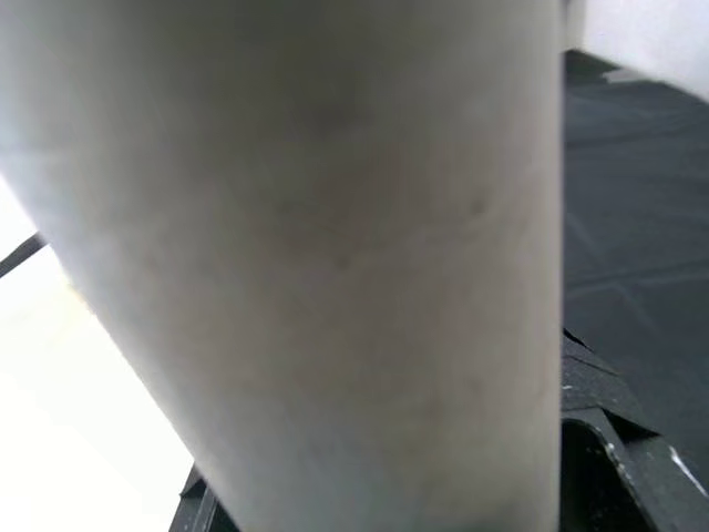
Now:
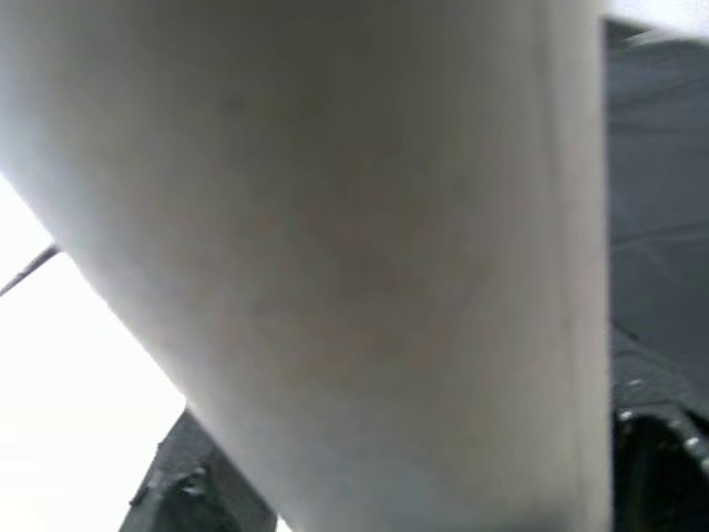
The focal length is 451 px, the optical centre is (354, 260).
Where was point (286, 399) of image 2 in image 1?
out of view
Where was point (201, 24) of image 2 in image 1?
out of view
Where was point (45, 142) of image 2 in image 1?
out of view
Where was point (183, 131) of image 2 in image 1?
out of view
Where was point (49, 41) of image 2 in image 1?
out of view
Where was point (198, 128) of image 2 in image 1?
out of view
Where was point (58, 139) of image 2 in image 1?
out of view
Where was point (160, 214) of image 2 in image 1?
out of view
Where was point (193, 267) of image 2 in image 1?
out of view
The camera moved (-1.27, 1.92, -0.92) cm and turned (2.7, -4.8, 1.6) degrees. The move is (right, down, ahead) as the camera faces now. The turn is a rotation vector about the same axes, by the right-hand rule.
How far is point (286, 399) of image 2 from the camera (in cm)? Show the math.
Match in image 1: out of view, so can't triangulate
Estimated depth ≈ 5.5 cm
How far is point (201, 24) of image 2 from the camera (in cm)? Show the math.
Match in image 1: out of view, so can't triangulate
Estimated depth ≈ 3.9 cm
